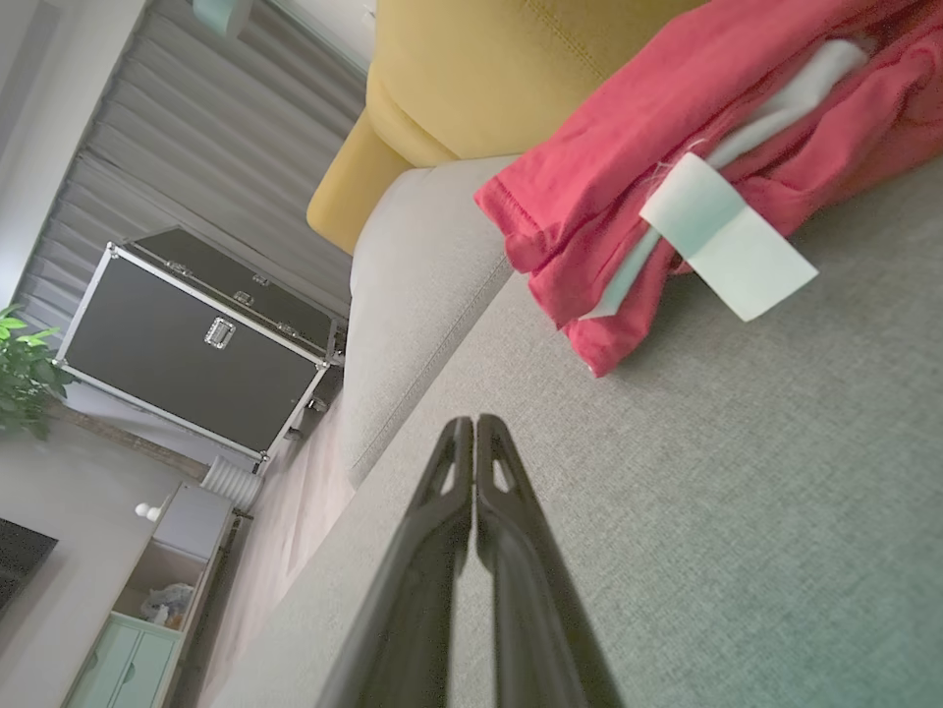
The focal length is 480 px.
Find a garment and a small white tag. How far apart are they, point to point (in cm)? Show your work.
Garment: pixel (903, 101), depth ~ 14.2 cm
Small white tag: pixel (732, 247), depth ~ 16.0 cm
Difference in the image plane ~ 6.2 cm
Depth difference = 16.0 - 14.2 = 1.8 cm
Distance = sqrt(difference in the image plane**2 + depth difference**2) = sqrt(6.2**2 + 1.8**2) = 6.5 cm
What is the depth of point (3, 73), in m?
2.518
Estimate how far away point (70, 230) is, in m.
3.138
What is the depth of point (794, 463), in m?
0.142
